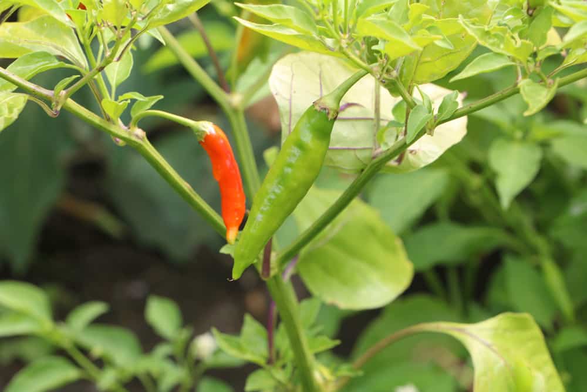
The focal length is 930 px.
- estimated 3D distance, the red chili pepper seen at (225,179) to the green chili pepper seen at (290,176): 3.7 cm.
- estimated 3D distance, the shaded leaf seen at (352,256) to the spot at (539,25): 18.3 cm.
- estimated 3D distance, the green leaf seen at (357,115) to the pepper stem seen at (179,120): 7.9 cm.
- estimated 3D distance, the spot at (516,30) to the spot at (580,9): 2.4 cm.
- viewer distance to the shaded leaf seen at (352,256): 46.6 cm.
